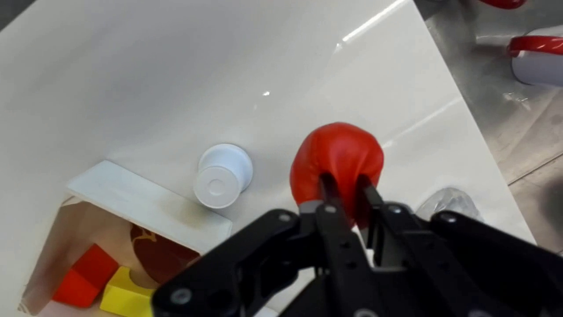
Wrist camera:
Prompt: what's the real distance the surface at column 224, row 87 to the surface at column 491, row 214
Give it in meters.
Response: 0.285 m.

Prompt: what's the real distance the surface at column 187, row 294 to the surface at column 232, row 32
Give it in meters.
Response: 0.231 m.

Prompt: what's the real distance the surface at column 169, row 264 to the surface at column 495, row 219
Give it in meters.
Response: 0.326 m.

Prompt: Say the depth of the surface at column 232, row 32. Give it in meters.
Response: 0.267 m.

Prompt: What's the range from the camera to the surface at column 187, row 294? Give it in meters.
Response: 0.084 m.

